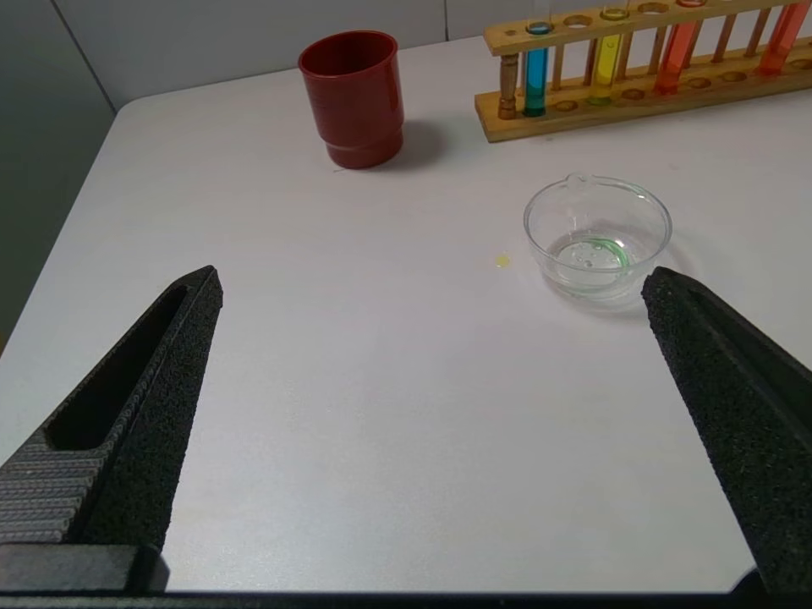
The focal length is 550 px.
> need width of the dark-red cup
About 2.9 in
